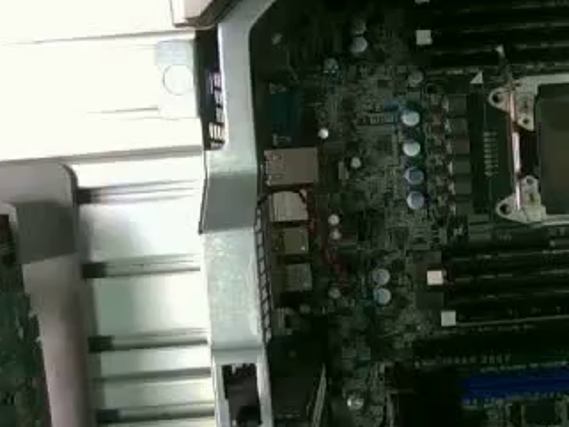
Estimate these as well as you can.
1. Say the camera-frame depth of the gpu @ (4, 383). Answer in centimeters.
33.3 cm
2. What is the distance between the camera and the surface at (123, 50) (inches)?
14.9 in
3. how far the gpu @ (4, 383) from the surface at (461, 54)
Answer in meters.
0.262 m
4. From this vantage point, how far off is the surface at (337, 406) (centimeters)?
36.0 cm
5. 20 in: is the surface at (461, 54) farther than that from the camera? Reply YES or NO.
NO
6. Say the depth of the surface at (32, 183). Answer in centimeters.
38.7 cm
